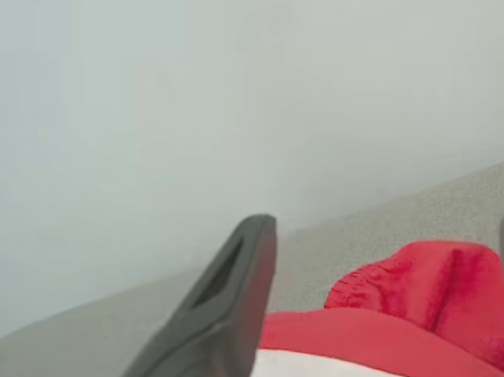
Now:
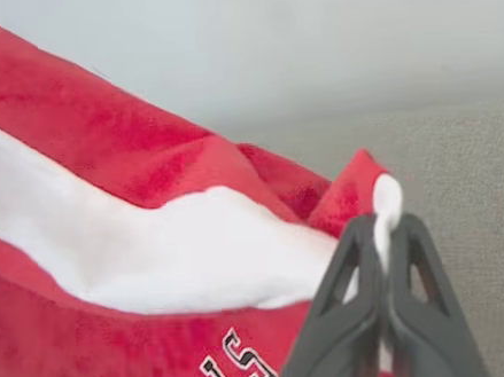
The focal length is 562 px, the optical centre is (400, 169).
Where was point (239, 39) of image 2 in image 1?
[188, 186]
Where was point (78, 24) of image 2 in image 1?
[34, 192]
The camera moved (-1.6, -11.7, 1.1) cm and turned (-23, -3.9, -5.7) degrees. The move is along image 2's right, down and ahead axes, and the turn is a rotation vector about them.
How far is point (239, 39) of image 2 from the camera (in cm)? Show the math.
Same point in image 1: (188, 186)
Lens distortion: small
Corrected for the turn = (188, 186) rotated by (23, 3.9, 5.7) degrees = (227, -68)
Shift in y = -68 - 39 = -107 px
Pixels from centre = -68 - 169 = -237 px
Depth = (focal length × move down - pixels from centre × move ahead) / shift = (562 × (-11.7) - (-237) × 1.1) / (-107) = (-6575.4 - (-260.7)) / (-107) = -6314.7 / (-107) = 59.0 cm
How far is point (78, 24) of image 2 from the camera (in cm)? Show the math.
Same point in image 1: (34, 192)
Lens distortion: small
Corrected for the turn = (34, 192) rotated by (23, 3.9, 5.7) degrees = (71, -76)
Shift in y = -76 - 24 = -100 px
Pixels from centre = -76 - 169 = -245 px
Depth = (focal length × move down - pixels from centre × move ahead) / shift = (562 × (-11.7) - (-245) × 1.1) / (-100) = (-6575.4 - (-269.5)) / (-100) = -6305.9 / (-100) = 63.1 cm
